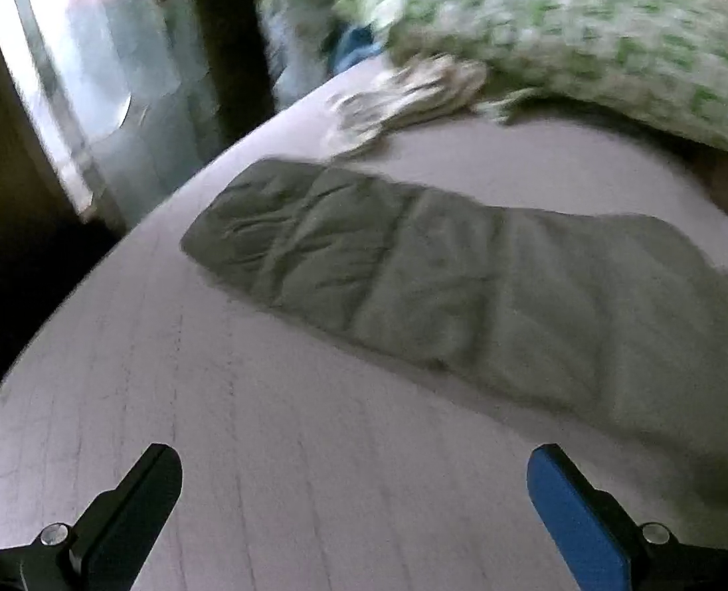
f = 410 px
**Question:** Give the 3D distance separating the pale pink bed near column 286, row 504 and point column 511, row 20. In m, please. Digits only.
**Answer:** 0.447

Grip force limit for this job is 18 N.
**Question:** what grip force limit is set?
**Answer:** 18 N

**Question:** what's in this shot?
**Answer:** A dark grey-green quilted sleeve or similar padded fabric lies on a pale pinkish bed-like surface, with a crumpled off-white cloth and a green-and-white patterned fabric item behind it and two gripper fingers at the bottom.

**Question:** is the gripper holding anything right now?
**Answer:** No, nothing between the fingers.

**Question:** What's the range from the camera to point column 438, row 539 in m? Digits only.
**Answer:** 0.143

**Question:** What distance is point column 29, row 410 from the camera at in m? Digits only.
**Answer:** 0.183

